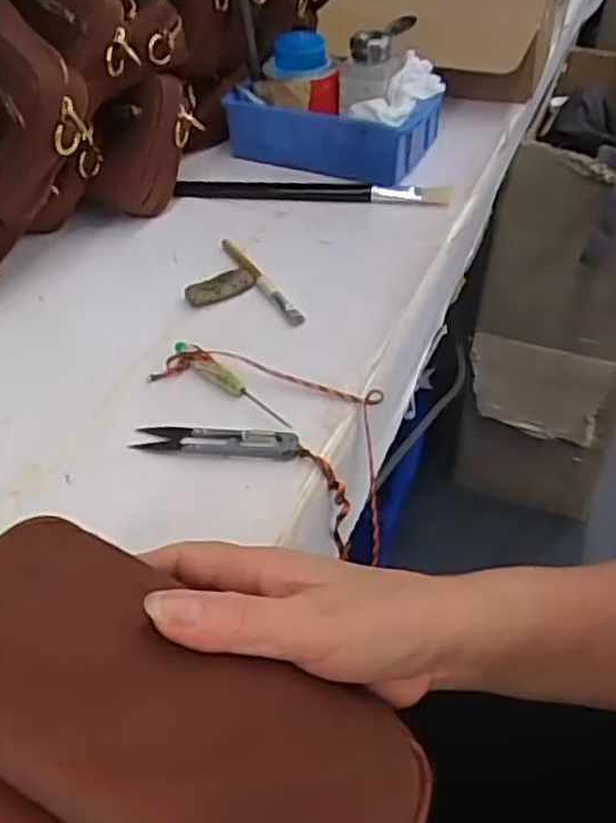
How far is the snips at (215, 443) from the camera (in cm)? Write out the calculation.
Edges: (140, 435), (301, 445)
Real size ≈ 9.8 cm
Size in pixels = √((301 − 140)² + (445 − 435)²) = 161 px
Focal length ≈ 730 px
Depth = focal length × real size ÷ size in pixels = 730 × 9.8 ÷ 161 = 44.4 cm
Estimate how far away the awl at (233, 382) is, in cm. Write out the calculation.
Edges: (177, 343), (293, 430)
Real size ≈ 9.6 cm
Size in pixels = √((293 − 177)² + (430 − 343)²) = 145 px
Depth = focal length × real size ÷ size in pixels = 730 × 9.6 ÷ 145 = 48.3 cm
